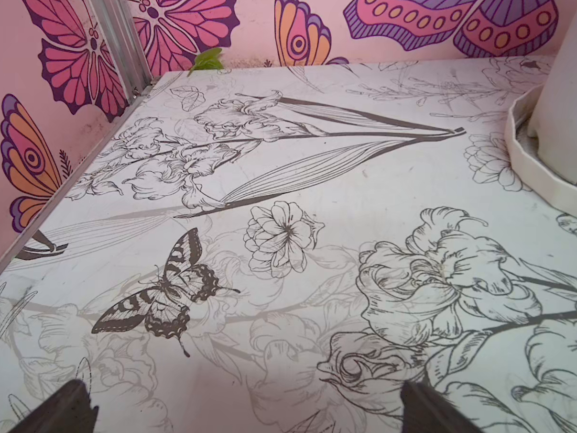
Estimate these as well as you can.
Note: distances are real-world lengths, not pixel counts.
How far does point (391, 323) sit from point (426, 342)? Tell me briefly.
Point (426, 342) and point (391, 323) sit about 18 mm from each other.

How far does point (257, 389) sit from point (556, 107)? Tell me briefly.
Point (556, 107) and point (257, 389) sit about 254 mm from each other.

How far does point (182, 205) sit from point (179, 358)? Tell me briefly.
Point (179, 358) and point (182, 205) sit about 122 mm from each other.

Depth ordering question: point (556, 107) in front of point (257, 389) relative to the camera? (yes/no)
no

